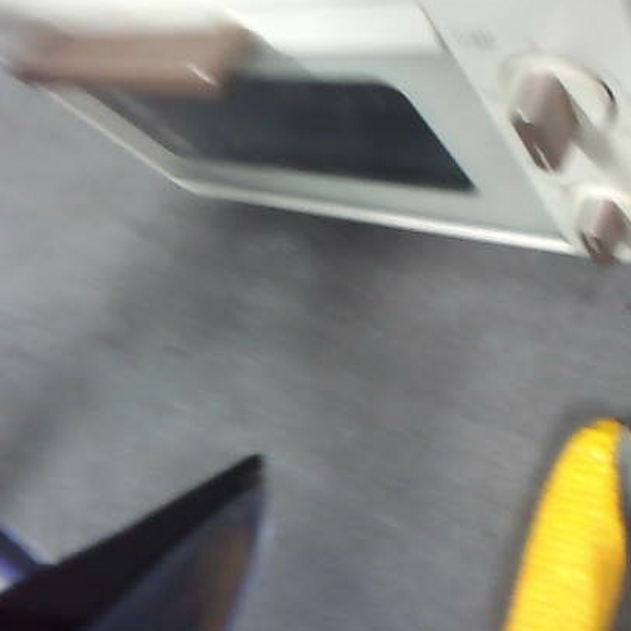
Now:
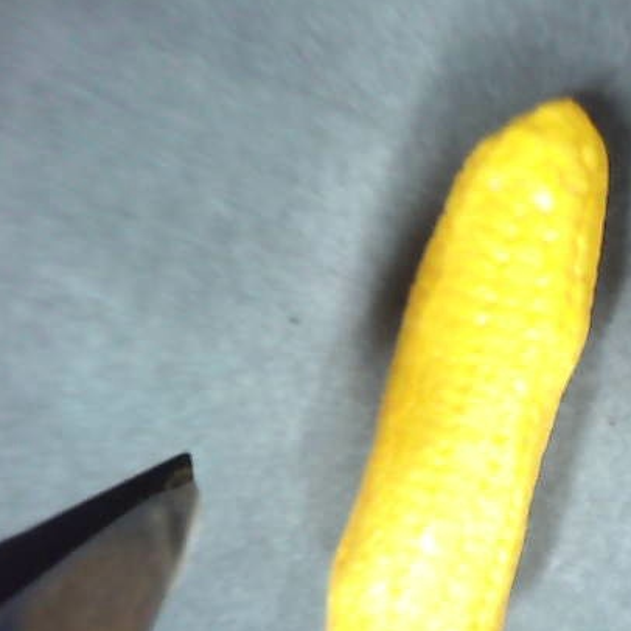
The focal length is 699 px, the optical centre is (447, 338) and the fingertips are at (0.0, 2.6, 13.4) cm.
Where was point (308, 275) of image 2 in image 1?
[496, 511]
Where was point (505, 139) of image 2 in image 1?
[582, 433]
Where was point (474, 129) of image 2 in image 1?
[575, 435]
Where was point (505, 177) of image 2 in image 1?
[581, 448]
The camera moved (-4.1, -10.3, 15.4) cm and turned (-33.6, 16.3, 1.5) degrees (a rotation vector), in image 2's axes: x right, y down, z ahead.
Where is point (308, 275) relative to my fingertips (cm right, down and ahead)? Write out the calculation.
In image 1: (496, 511)
Lens distortion: small
Corrected for the turn = (496, 511) rotated by (33.6, -16.3, -1.5) degrees = (286, 85)
Parallax in y = 85 - 275 = -190 px
Pixels from centre = 85 - 338 = -253 px
Depth = (focal length * move down - pixels from centre * move ahead) / parallax = (699 * (-10.3) - (-253) * 15.4) / (-190) = (-7199.7 - (-3896.2)) / (-190) = -3303.5 / (-190) = 17.4 cm
Right of the camera = (x - centre x) * depth / focal length = (308 - 447) * 17.4 / 699 = -3.5 cm
Down from the camera = (y - centre y) * depth / focal length = (275 - 338) * 17.4 / 699 = -1.6 cm
From the fingertips = (right, down, depth) - fingertips = (-3.5, -1.6, 17.4) - (0.0, 2.6, 13.4) = (-3.5, -4.2, 4.0) cm
Would the fingertips close on that exact spot? no
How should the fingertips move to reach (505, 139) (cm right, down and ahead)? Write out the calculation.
In image 1: (582, 433)
Lens distortion: small
Corrected for the turn = (582, 433) rotated by (33.6, -16.3, -1.5) degrees = (375, -3)
Parallax in y = -3 - 139 = -142 px
Pixels from centre = -3 - 338 = -341 px
Depth = (focal length * move down - pixels from centre * move ahead) / parallax = (699 * (-10.3) - (-341) * 15.4) / (-142) = (-7199.7 - (-5251.4)) / (-142) = -1948.3 / (-142) = 13.7 cm
Right of the camera = (x - centre x) * depth / focal length = (505 - 447) * 13.7 / 699 = 1.1 cm
Down from the camera = (y - centre y) * depth / focal length = (139 - 338) * 13.7 / 699 = -3.9 cm
From the fingertips = (right, down, depth) - fingertips = (1.1, -3.9, 13.7) - (0.0, 2.6, 13.4) = (1.1, -6.5, 0.3) cm
Would the fingertips close on that exact spot? no
